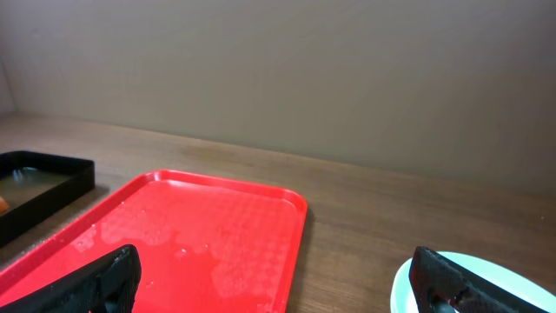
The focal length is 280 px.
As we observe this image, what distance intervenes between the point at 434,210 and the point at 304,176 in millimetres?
232

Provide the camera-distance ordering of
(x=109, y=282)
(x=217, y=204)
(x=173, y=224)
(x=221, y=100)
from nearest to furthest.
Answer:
(x=109, y=282), (x=173, y=224), (x=217, y=204), (x=221, y=100)

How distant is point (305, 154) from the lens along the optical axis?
2.144 ft

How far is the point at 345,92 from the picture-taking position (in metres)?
0.576

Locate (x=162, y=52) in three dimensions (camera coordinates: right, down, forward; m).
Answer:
(-0.263, -0.240, 0.654)

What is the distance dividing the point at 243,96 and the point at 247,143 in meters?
0.114

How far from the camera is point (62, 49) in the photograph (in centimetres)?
72.6

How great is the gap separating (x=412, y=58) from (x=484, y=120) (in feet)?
0.589

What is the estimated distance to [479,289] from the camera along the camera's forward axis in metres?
0.065

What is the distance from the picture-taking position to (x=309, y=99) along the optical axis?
602mm

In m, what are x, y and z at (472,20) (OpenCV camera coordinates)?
(0.333, -0.229, 0.473)

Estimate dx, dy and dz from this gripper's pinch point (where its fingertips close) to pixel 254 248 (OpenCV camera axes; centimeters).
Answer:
(-2.6, 8.6, 27.2)

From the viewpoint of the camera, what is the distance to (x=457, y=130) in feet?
1.788

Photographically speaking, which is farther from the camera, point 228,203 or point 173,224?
point 228,203

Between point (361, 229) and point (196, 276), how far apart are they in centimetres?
23.8

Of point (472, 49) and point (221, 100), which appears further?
point (221, 100)

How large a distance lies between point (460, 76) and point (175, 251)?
0.556m

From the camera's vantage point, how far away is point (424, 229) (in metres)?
0.419

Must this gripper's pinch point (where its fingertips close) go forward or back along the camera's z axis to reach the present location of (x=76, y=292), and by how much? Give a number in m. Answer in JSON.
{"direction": "back", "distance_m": 0.029}

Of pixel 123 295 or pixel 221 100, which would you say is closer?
pixel 123 295

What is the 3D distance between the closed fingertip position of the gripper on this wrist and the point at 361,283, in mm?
274

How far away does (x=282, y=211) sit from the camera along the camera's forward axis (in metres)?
0.441

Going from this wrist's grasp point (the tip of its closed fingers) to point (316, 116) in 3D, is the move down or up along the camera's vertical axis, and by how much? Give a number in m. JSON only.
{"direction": "up", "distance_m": 0.118}

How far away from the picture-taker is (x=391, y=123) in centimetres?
57.4

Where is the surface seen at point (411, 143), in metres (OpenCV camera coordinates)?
(0.280, -0.024, 0.579)

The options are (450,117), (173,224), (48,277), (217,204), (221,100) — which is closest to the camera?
(48,277)

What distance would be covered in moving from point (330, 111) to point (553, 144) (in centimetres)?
40.7
